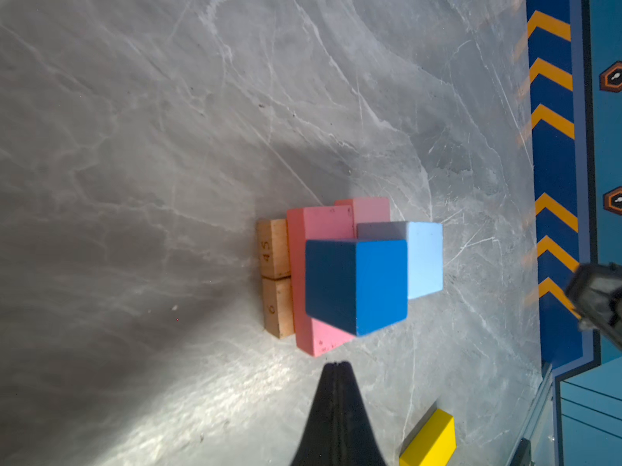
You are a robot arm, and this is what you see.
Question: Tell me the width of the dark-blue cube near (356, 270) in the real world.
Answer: 4.0 cm

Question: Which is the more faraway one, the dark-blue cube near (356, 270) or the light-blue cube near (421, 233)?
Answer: the light-blue cube

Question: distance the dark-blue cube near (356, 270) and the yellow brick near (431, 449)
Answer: 20.0 cm

